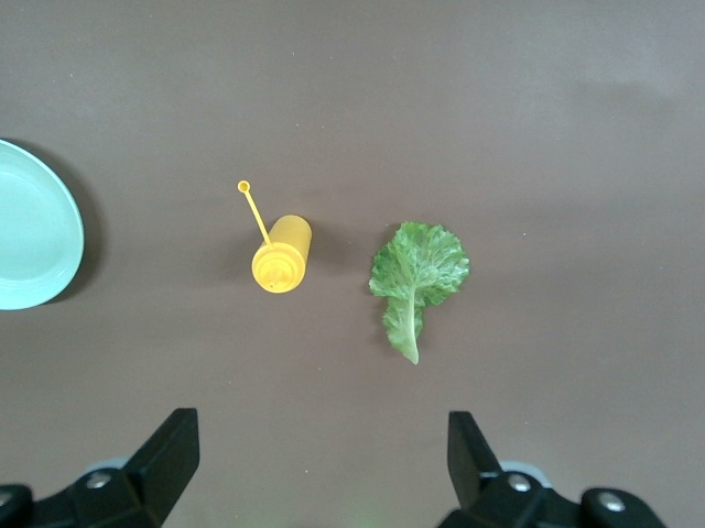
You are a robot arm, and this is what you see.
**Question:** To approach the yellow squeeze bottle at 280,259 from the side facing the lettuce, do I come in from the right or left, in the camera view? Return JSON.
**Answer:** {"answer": "right"}

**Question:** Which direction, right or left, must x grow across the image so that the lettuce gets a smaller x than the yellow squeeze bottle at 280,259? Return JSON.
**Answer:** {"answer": "left"}

